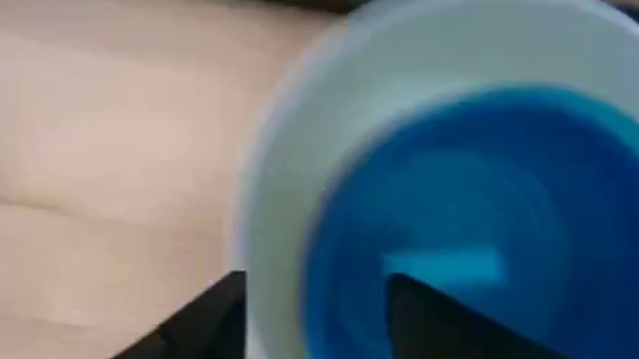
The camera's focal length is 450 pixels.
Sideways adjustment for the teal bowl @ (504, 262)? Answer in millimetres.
72 mm to the right

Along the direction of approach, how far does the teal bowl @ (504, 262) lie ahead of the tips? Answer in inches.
approximately 2.1 in

